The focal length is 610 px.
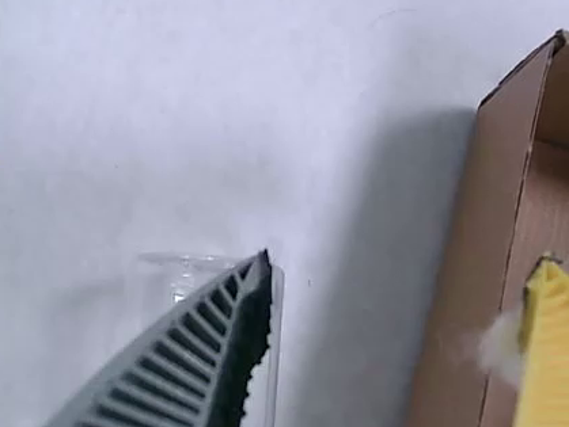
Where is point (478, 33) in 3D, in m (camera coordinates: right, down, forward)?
(0.075, -0.069, 0.229)

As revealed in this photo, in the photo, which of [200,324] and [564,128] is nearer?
[200,324]

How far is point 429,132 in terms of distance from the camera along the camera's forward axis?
8.42 inches

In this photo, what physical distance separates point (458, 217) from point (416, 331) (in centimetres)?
3.9

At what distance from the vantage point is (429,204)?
0.676 feet

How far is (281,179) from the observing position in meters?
0.20

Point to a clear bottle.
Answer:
(204, 267)

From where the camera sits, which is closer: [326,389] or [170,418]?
[170,418]

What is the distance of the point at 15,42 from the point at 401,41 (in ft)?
0.43

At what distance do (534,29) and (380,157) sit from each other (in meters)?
0.09

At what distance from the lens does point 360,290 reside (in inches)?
7.65

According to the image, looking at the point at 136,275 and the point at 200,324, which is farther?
the point at 136,275

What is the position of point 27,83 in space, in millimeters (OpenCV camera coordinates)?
(-81, -42, 199)

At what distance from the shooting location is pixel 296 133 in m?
0.21

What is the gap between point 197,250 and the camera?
191mm

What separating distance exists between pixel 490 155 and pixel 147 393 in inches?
5.26

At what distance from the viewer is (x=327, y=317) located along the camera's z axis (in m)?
0.19

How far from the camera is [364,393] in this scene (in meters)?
0.19
